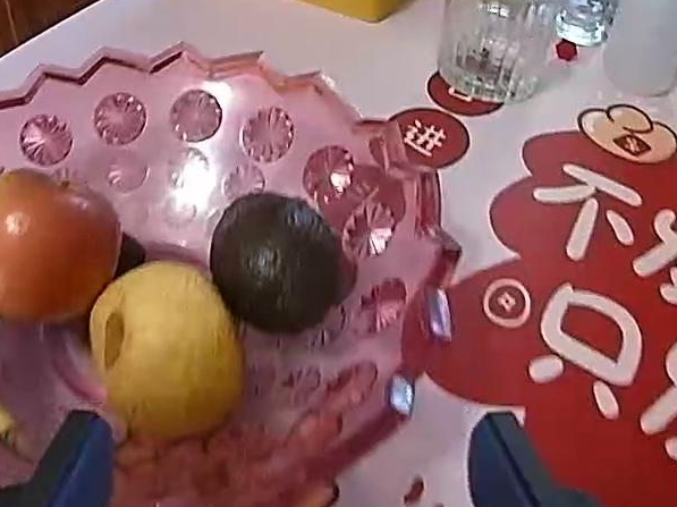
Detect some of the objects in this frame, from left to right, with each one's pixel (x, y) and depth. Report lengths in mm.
yellow pear: [166, 345], 252 mm
dark avocado: [274, 262], 282 mm

